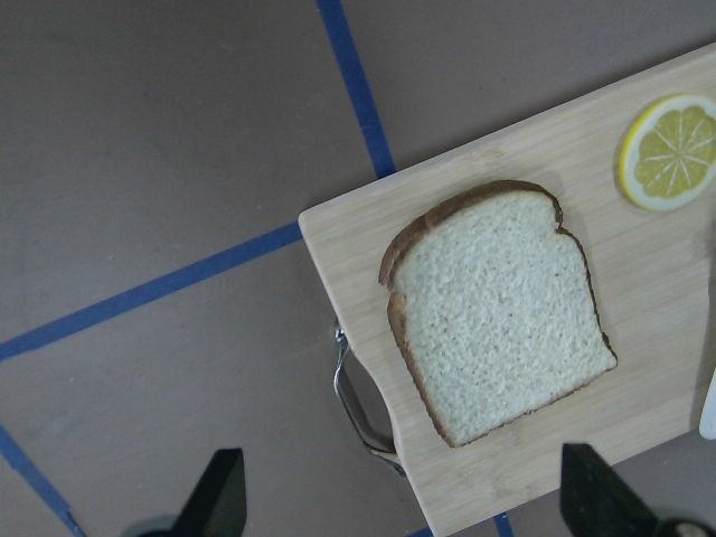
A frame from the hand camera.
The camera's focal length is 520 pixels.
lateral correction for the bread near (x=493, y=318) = 5.6 cm right.
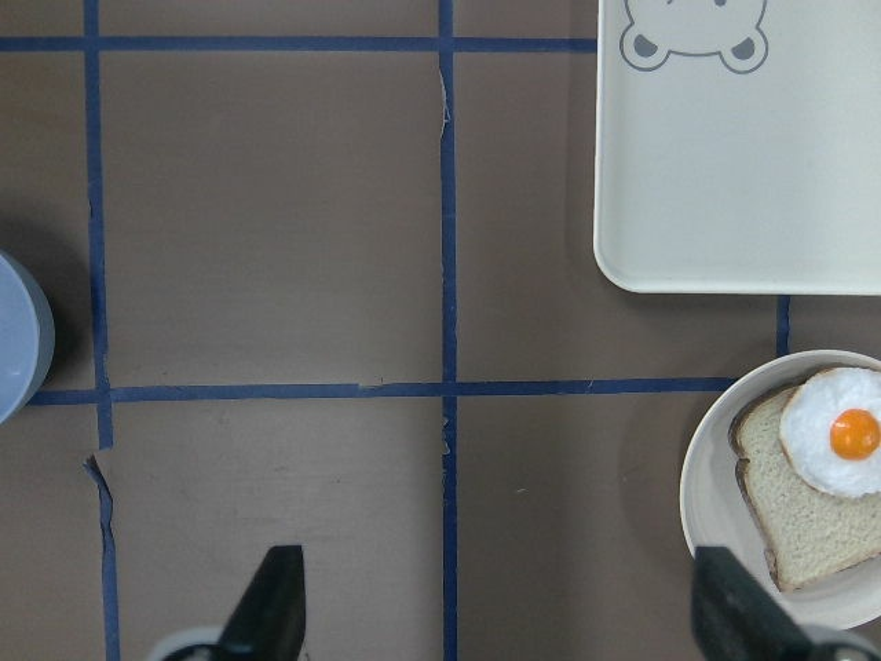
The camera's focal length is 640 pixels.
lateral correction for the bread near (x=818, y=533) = 24.8 cm right.
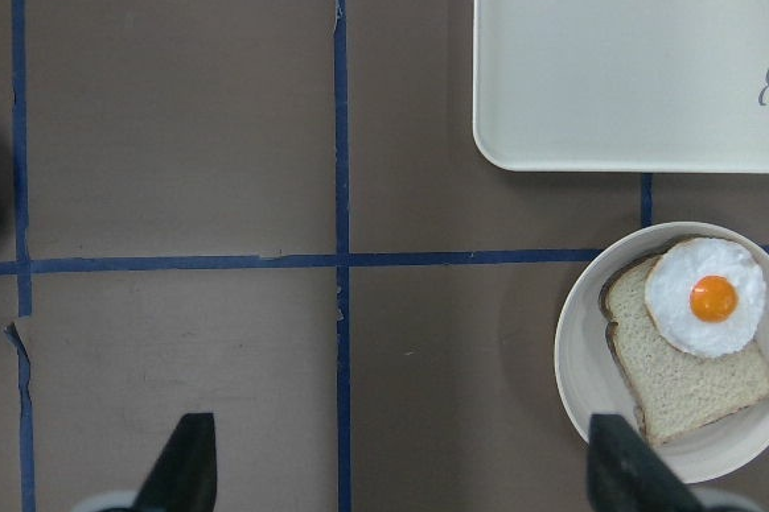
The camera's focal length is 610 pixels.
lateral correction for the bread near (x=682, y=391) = 24.0 cm right.
